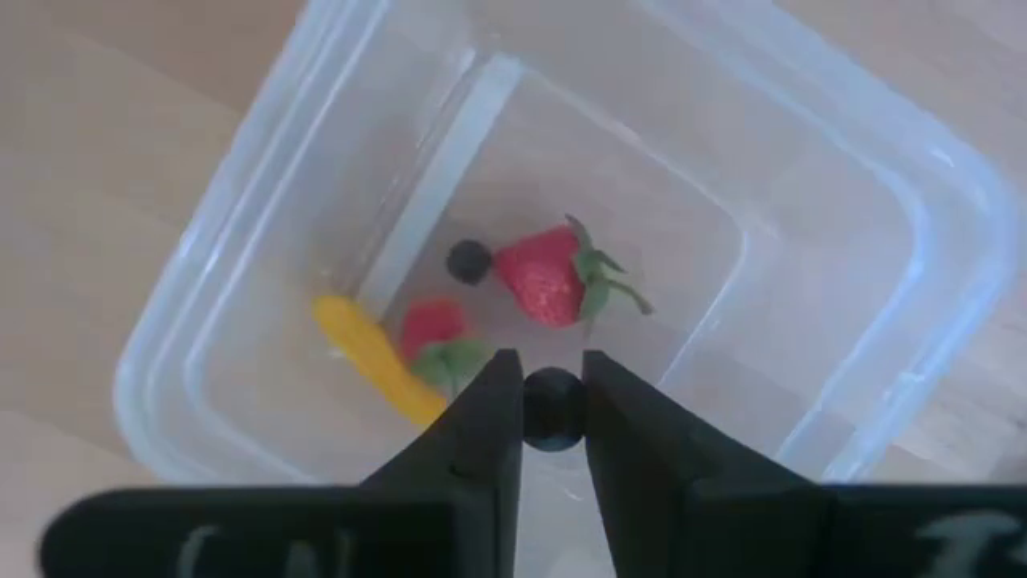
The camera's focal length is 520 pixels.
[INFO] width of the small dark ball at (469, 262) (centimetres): 1.5
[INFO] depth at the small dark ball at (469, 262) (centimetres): 18.6
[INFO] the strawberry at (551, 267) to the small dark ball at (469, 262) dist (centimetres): 3.5
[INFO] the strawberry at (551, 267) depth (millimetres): 165
